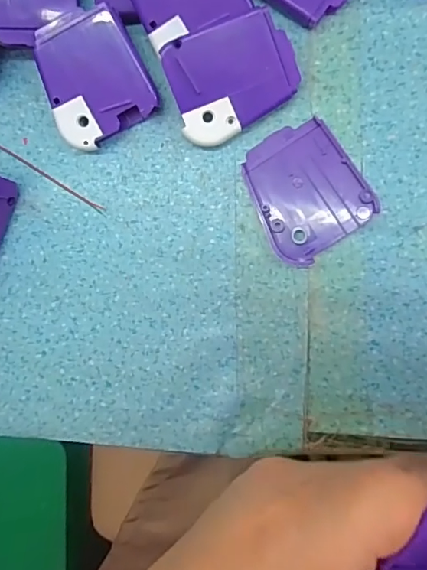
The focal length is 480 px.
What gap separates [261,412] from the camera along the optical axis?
24.0 cm

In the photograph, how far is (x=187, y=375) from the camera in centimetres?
24.4

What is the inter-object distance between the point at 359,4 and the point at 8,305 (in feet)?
0.775

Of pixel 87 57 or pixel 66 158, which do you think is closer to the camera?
pixel 87 57

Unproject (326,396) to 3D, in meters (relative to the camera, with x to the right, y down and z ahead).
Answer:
(0.054, 0.051, 0.237)

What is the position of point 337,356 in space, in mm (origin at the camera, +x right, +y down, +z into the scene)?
(59, 33, 235)

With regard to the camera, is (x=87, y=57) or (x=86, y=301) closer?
(x=87, y=57)

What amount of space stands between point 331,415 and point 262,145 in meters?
0.134

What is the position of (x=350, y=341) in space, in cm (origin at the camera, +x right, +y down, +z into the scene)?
(6.5, 2.6, 23.4)

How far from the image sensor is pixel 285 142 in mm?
226

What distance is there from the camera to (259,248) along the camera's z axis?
235 millimetres

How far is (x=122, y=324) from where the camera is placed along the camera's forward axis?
0.246 meters

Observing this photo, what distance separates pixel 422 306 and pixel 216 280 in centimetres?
9.9

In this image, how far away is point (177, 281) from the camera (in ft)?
0.792

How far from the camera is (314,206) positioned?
0.226 metres

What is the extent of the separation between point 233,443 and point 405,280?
0.113m

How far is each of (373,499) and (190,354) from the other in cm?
12.2

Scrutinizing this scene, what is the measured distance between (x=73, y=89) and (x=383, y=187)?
15.9 centimetres

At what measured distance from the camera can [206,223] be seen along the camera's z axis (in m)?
0.237

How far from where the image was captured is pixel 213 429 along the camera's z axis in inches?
9.57
